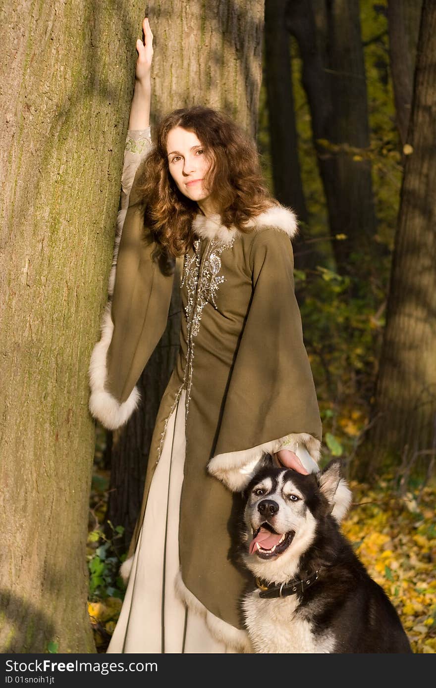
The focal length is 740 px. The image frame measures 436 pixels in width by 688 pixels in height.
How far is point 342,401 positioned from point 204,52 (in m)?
5.67

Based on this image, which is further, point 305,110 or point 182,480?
point 305,110

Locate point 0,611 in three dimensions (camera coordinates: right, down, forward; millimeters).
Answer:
(-936, 1152, 3207)

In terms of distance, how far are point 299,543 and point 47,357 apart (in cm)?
136

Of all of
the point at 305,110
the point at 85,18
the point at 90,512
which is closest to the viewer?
the point at 85,18

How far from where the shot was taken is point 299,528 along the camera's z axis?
3.16 m

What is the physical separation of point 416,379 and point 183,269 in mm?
4015

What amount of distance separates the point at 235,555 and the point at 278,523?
1.33 feet

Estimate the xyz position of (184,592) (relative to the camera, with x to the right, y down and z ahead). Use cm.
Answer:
(-15, 111, 331)

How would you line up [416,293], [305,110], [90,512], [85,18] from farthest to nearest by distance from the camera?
[305,110]
[416,293]
[90,512]
[85,18]

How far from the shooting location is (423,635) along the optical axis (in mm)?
4438

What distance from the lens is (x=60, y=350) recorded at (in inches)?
130

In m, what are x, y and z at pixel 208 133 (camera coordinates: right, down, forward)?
(-0.04, -0.94, 3.33)

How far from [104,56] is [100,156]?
42 centimetres

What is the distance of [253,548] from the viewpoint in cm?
309

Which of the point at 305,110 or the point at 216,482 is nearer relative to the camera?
the point at 216,482

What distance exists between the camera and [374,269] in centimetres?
1095

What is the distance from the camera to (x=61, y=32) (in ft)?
10.0

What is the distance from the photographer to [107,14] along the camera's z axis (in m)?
3.21

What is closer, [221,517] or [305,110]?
[221,517]

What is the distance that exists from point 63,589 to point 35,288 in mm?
1413

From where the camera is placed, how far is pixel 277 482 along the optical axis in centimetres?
313

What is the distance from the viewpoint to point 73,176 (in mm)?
3209
